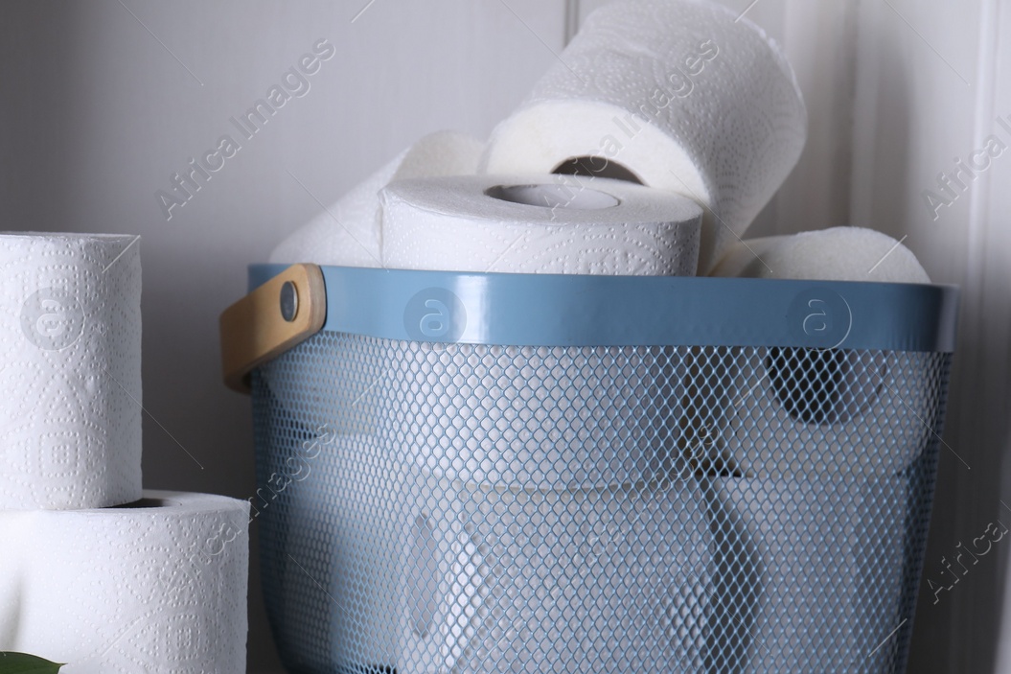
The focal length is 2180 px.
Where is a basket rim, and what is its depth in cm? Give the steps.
Position in the image: (635, 312)
Endpoints: (249, 281), (954, 317)
Span in the image = sqrt((954 - 249)^2 + (317 - 281)^2) = 706 px
True span ≈ 24.6 cm
Distance from the camera = focal length * true span / span in the image = 2180 * 24.6 / 706 = 76.0 cm
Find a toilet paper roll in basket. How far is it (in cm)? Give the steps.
Position in the image: (539, 225)
Endpoints: (382, 220), (699, 229)
Span in the image = sqrt((699 - 382)^2 + (229 - 220)^2) = 317 px
True span ≈ 11.1 cm
Distance from the camera = focal length * true span / span in the image = 2180 * 11.1 / 317 = 76.3 cm
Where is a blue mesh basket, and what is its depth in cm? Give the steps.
Position in the image: (591, 498)
Endpoints: (260, 473), (929, 516)
Span in the image = sqrt((929 - 260)^2 + (516 - 473)^2) = 670 px
True span ≈ 23.9 cm
Distance from the camera = focal length * true span / span in the image = 2180 * 23.9 / 670 = 77.8 cm
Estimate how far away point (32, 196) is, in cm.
93.5
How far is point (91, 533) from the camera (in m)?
0.73
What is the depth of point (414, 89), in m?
0.99
